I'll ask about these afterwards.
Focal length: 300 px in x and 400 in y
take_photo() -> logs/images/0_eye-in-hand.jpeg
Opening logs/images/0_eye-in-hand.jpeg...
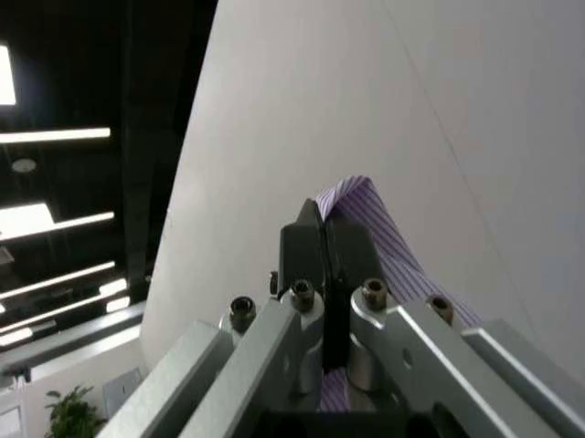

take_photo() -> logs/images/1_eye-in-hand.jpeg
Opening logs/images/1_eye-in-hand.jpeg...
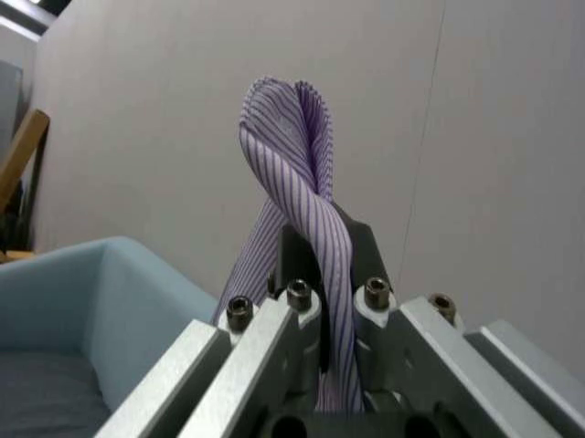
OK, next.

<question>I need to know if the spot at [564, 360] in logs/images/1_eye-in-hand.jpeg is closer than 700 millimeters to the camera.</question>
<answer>yep</answer>
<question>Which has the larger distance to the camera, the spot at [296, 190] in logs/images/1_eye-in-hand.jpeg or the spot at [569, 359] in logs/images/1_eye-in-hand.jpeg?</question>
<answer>spot at [569, 359] in logs/images/1_eye-in-hand.jpeg</answer>
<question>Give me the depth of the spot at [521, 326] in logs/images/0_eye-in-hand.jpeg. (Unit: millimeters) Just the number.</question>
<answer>418</answer>
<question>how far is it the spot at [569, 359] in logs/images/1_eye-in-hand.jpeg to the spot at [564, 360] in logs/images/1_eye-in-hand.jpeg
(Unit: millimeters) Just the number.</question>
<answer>5</answer>
